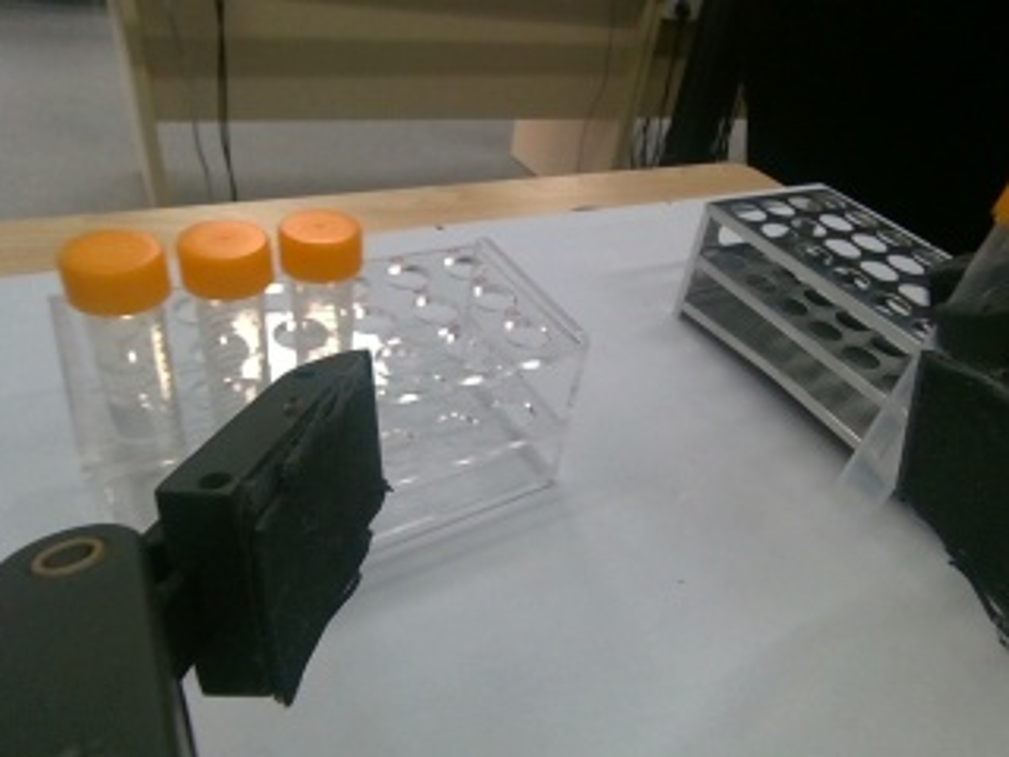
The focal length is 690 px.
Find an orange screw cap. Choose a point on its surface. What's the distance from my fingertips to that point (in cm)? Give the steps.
Where the fingertips would meet: pixel (632, 417), depth ≈ 11.2 cm
Orange screw cap: pixel (316, 231), depth ≈ 17.2 cm
Forward = object depth - fingertip depth = 17.2 - 11.2 = 6.0 cm
Right of the fingertips ≈ -7.4 cm
Down from the fingertips ≈ -4.3 cm
Distance = √(forward² + right² + down²) = √(6.0² + (-7.4)² + (-4.3)²) = 10.5 cm
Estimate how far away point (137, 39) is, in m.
1.237
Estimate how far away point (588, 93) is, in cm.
172.7
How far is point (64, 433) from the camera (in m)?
0.259
